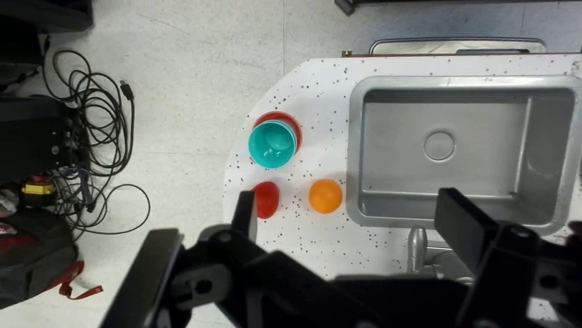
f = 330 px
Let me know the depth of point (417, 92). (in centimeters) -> roughly 40.1 centimeters
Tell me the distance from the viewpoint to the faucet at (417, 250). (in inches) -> roughly 14.5 inches
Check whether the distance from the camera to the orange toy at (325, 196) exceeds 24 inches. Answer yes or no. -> no
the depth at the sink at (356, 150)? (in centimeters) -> roughly 40.9 centimeters
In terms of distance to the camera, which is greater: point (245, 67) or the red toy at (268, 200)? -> point (245, 67)
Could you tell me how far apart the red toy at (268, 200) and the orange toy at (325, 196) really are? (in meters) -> roughly 0.073 meters
